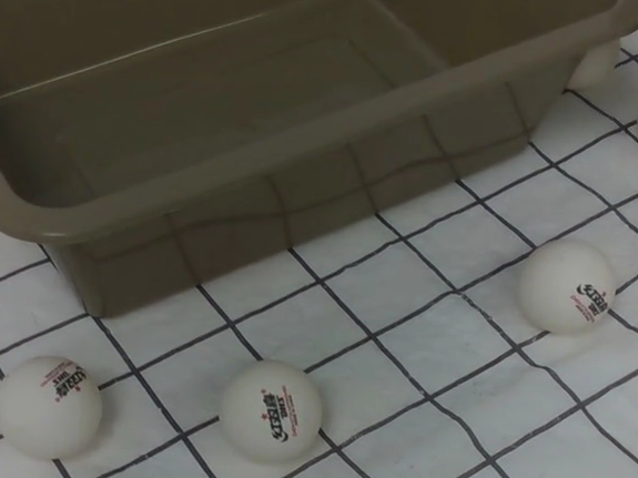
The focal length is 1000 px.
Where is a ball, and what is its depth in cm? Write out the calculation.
Pixel: (51, 400)
Edge pixels: (49, 357), (49, 459)
Size in pixels = 459 - 357 = 102 px
Physical size: about 3.9 cm
Distance from the camera = focal length * physical size / size in pixels = 1000 * 3.9 / 102 = 38.2 cm
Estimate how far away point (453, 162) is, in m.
0.477
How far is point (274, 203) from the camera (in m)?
0.420
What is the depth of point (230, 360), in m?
0.429
